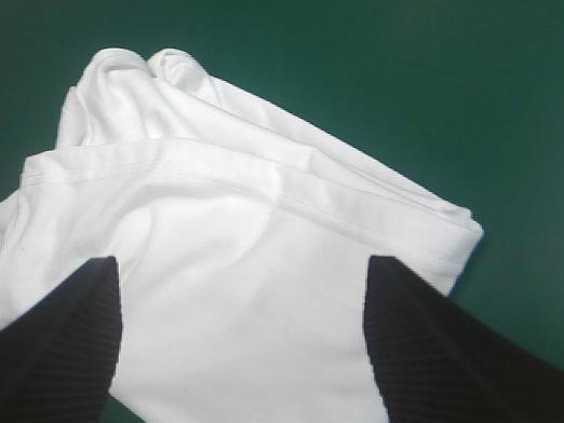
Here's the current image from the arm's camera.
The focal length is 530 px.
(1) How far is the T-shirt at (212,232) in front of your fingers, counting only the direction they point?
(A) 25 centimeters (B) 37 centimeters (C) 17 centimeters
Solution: C
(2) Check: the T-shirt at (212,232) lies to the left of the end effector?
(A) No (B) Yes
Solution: B
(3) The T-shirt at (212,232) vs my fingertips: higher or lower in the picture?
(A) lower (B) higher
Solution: B
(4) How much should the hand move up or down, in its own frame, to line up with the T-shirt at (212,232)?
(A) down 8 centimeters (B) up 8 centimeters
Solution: A
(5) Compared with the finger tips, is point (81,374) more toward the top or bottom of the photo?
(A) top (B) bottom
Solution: B
